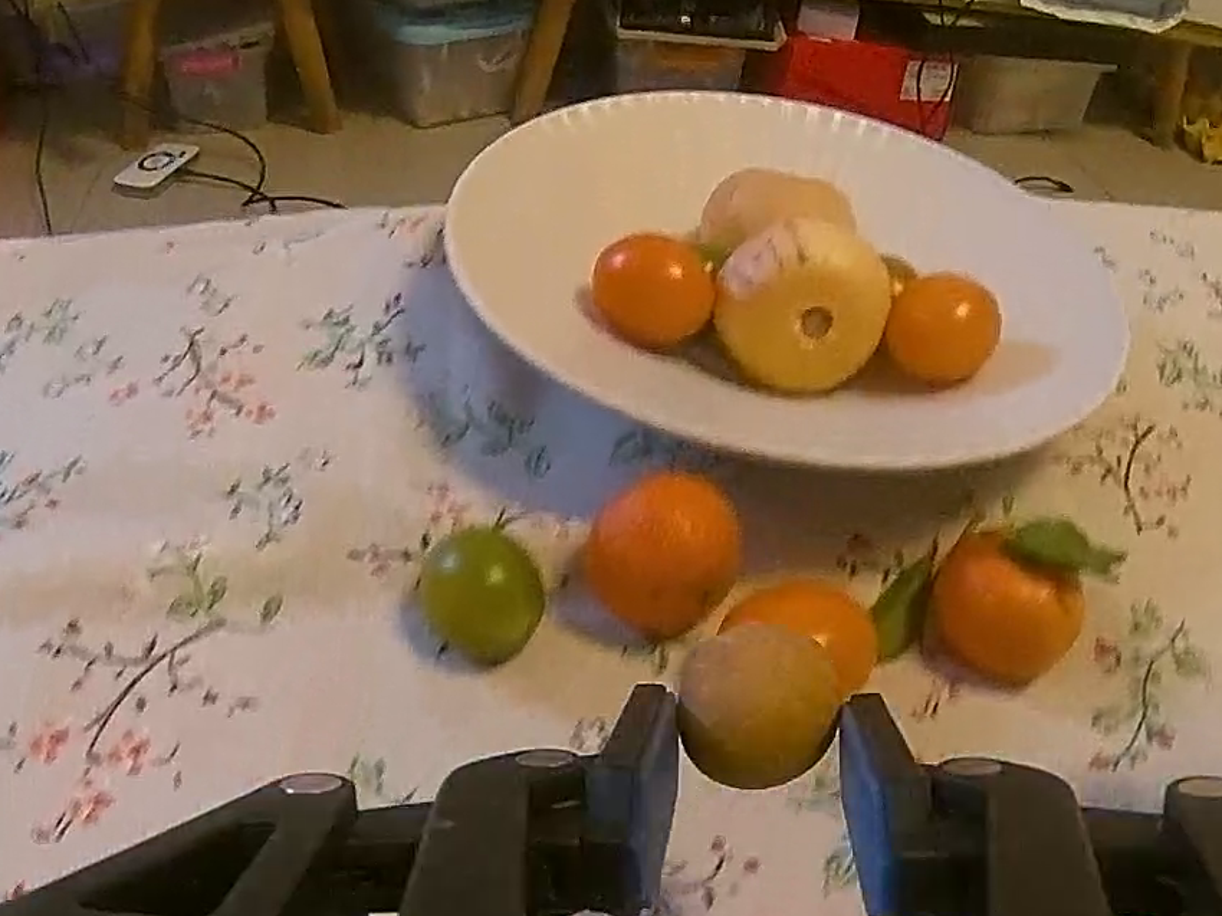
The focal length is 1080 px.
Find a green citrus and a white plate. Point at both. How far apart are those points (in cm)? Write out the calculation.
Green citrus: at (483, 597), depth: about 23.1 cm
White plate: at (531, 191), depth: about 33.3 cm
Difference in the image plane: about 11.8 cm
Depth difference = 33.3 - 23.1 = 10.2 cm
Total distance = sqrt(difference in the image plane^2 + depth difference^2) = sqrt(11.8^2 + 10.2^2) = 15.6 cm
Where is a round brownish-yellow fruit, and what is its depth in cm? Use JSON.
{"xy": [756, 702], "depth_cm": 14.8}
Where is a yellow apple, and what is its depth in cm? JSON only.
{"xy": [802, 324], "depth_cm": 30.6}
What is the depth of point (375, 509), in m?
0.256
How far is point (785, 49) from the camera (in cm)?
114.8
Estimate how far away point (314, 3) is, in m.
1.000
